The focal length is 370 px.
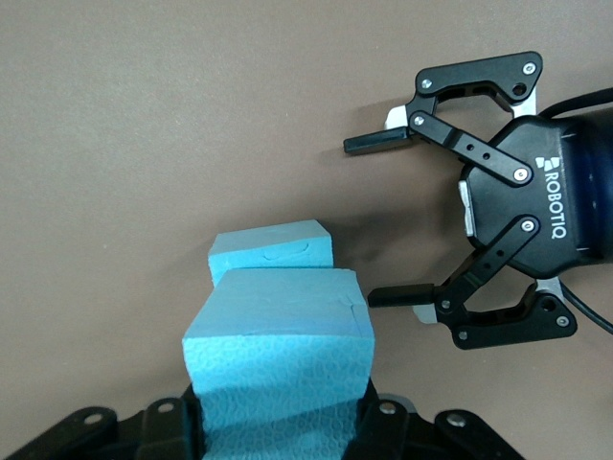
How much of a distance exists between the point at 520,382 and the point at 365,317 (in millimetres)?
238

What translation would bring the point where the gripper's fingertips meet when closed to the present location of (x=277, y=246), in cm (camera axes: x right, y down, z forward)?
(-0.5, -5.6, 1.4)

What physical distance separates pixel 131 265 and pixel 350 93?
17.2cm

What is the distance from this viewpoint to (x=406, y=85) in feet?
0.762

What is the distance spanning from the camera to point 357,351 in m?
0.116

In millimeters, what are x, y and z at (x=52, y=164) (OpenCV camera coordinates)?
(-148, -40, 212)

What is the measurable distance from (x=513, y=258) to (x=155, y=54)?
220 millimetres

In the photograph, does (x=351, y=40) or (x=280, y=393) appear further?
(x=351, y=40)

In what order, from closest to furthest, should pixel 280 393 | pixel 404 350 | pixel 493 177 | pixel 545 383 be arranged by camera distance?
pixel 280 393 < pixel 493 177 < pixel 404 350 < pixel 545 383

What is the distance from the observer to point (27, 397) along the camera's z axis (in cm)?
23.6

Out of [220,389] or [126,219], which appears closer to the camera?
[220,389]

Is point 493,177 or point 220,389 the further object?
point 493,177

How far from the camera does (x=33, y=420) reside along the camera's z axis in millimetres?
240

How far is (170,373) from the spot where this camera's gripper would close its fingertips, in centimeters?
12.1

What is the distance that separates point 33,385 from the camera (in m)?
0.235

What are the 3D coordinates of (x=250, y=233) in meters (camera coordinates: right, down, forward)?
(-0.034, 0.000, 0.217)

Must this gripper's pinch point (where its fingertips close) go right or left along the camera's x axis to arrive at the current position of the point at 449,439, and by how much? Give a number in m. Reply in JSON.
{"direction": "right", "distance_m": 0.049}

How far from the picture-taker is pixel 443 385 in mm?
280

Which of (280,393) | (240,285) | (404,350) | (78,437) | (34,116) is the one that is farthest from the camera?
(404,350)

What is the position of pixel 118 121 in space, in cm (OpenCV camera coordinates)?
(-11.0, -6.5, 21.3)

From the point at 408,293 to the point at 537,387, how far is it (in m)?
0.183

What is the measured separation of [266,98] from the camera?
222 millimetres

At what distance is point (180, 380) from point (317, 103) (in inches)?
7.98

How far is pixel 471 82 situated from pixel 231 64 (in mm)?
133

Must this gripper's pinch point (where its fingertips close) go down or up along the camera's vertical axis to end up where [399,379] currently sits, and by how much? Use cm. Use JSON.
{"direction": "down", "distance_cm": 4.5}

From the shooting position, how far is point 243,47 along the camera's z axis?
0.705ft

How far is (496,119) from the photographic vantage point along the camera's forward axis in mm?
244
